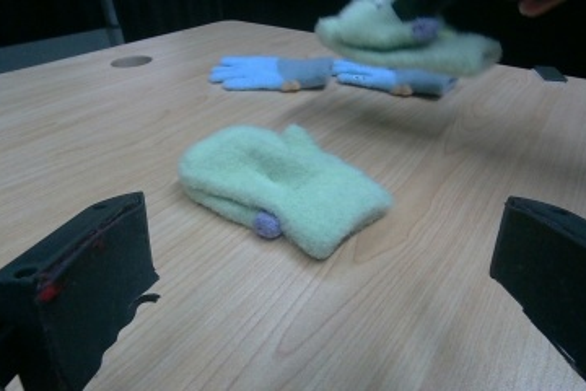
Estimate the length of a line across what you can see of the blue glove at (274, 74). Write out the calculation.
Real size ≈ 12.7 cm
Opposite edges: (210, 74), (329, 74)
Apparent size = 329 − 210 = 119 px
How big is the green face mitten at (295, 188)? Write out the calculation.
Real size ≈ 10.7 cm
Opposite edges: (202, 142), (366, 224)
Apparent size = √((366 − 202)² + (224 − 142)²) = 183 px
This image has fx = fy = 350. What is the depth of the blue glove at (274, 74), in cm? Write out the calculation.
Depth = focal length × real size ÷ apparent size = 350 × 12.7 ÷ 119 = 37.4 cm
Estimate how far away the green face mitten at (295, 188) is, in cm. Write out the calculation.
Depth = focal length × real size ÷ apparent size = 350 × 10.7 ÷ 183 = 20.5 cm
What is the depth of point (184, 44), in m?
0.506
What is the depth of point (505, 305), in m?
0.151
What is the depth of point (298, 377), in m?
0.127
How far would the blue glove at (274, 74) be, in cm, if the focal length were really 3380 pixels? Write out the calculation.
Depth = focal length × real size ÷ apparent size = 3380 × 12.7 ÷ 119 = 360.7 cm
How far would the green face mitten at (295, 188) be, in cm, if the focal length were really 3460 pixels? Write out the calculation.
Depth = focal length × real size ÷ apparent size = 3460 × 10.7 ÷ 183 = 202.3 cm
